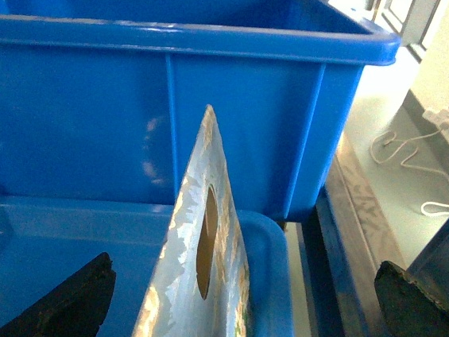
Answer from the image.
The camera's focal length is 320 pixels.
**Does dragging the blue tray at x=36, y=241 leftward take it away from the middle of the image?**
Yes.

**Looking at a transparency of this image from its reverse side, is the blue tray at x=36, y=241 to the left or right?**
Right.

**Before grasping, the arm should get the deep blue bin at x=78, y=91 into the image centre. Should the camera yaw left or right?**
Left.

